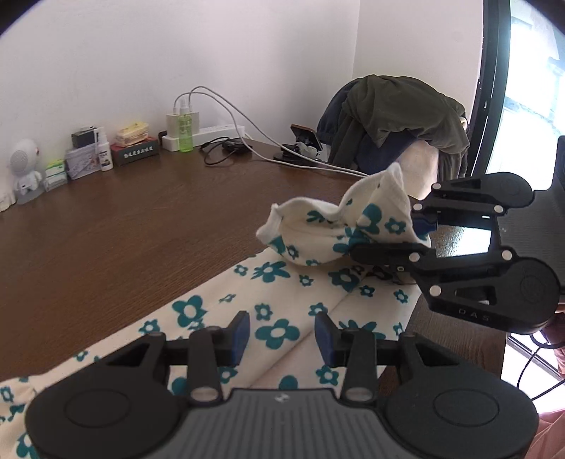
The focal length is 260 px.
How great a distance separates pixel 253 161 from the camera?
496mm

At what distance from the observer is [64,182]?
0.396m

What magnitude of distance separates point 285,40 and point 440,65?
668mm

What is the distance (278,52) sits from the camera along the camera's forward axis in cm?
69.6

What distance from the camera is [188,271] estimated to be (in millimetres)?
231

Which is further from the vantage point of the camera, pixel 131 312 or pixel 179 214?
pixel 179 214

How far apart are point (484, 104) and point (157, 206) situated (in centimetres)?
123.6

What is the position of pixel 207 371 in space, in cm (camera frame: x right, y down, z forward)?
(-2.2, 3.4, 6.8)

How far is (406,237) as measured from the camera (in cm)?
15.5

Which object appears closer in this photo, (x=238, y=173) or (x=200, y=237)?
(x=200, y=237)

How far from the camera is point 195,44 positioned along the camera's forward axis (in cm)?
50.3

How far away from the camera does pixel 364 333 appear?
3.76 inches

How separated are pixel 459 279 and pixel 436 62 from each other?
117.5 cm

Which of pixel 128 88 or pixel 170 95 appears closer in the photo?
pixel 128 88

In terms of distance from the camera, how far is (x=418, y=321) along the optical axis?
204 mm

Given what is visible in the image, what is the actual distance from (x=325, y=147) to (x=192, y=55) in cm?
62.3

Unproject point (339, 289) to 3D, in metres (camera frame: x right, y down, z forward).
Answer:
(0.045, 0.028, 0.205)

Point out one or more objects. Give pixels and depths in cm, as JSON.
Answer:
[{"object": "brown wooden table", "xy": [123, 226], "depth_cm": 28.5}]
